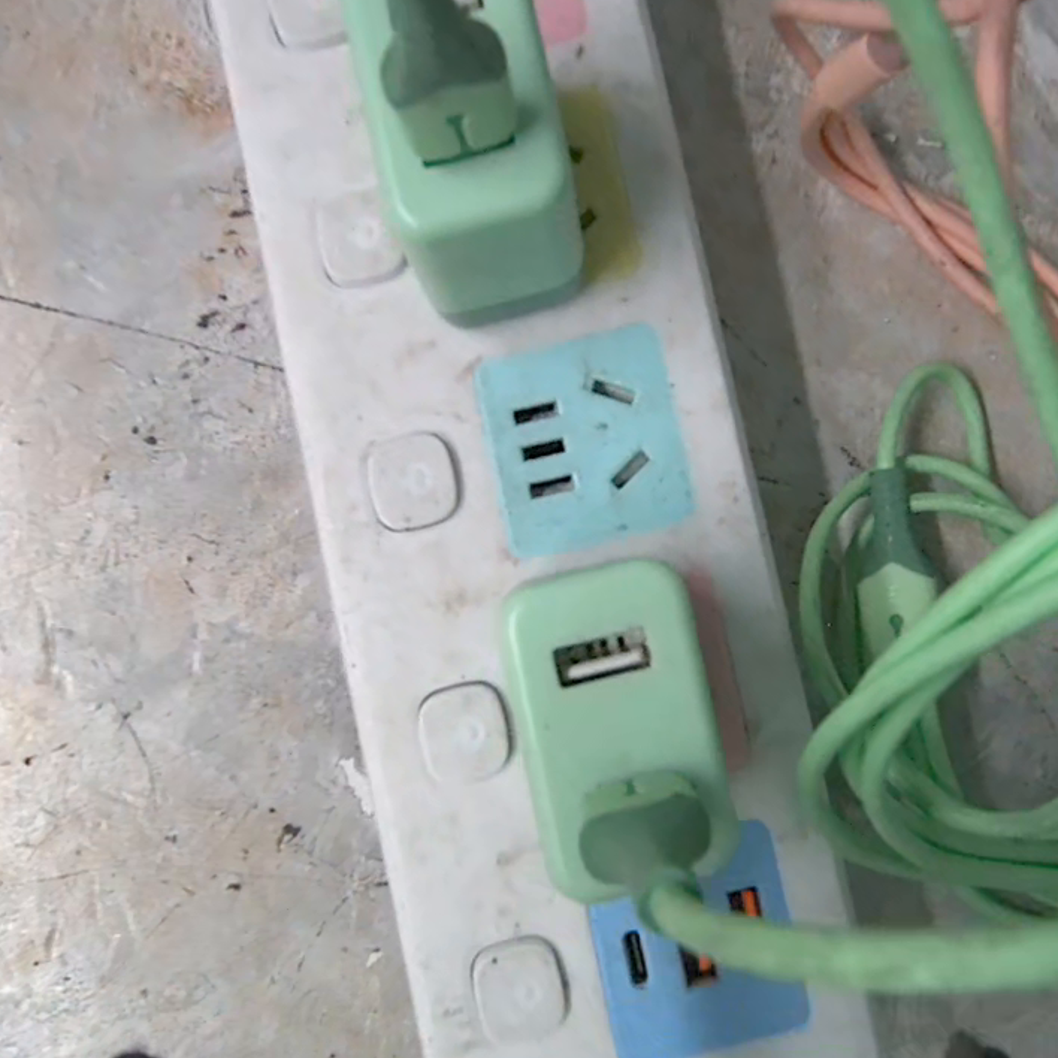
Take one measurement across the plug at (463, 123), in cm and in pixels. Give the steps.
Physical size ≈ 2.5 cm
Edge pixels: (371, 142), (556, 104)
Apparent size = √((556 - 371)² + (142 - 104)²) = 189 px
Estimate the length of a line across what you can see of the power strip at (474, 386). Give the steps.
Physical size ≈ 7.6 cm
Edge pixels: (298, 423), (718, 337)
Apparent size = √((718 - 298)² + (423 - 337)²) = 429 px
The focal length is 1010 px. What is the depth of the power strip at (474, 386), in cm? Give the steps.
Depth = focal length × physical size / apparent size = 1010 × 7.6 / 429 = 17.9 cm
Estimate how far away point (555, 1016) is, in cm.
17.1
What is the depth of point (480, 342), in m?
0.179
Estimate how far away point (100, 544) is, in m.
0.206
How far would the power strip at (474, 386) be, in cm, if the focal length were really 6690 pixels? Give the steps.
Depth = focal length × physical size / apparent size = 6690 × 7.6 / 429 = 118.5 cm
